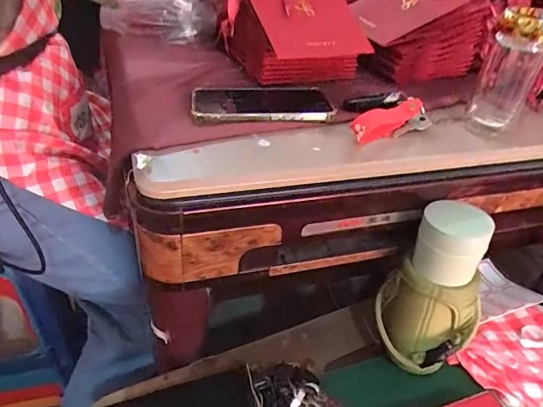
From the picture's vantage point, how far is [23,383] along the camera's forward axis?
80.2cm

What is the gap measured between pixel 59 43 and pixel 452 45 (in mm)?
576

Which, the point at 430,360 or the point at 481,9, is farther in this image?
the point at 481,9

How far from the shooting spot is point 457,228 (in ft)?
1.421

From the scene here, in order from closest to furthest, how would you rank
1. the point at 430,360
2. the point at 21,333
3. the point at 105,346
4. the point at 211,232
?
1. the point at 211,232
2. the point at 430,360
3. the point at 105,346
4. the point at 21,333

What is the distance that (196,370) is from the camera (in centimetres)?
54.6

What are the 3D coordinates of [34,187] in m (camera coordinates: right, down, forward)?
(-0.327, -0.021, 0.585)

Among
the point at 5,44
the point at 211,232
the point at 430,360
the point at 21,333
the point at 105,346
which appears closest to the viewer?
the point at 211,232

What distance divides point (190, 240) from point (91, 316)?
1.258 ft

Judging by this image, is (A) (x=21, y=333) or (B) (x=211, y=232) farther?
(A) (x=21, y=333)

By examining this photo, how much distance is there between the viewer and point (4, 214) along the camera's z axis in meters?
0.576

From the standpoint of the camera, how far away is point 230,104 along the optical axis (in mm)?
544

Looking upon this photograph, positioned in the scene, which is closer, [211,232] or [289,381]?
[211,232]

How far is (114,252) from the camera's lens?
2.060 ft

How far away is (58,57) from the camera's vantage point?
0.659 m

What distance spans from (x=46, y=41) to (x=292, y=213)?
0.474 meters

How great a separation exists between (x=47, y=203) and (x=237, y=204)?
34.0 cm

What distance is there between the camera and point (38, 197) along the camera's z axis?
58.8cm

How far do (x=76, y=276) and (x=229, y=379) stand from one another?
28.5 cm

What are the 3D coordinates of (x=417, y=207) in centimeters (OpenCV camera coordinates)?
(16.1, 0.5, 48.5)

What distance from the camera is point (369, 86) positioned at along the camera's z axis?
606 mm

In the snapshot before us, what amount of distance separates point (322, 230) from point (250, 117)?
144 millimetres

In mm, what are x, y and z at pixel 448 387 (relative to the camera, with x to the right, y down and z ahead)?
(215, 223, 537)
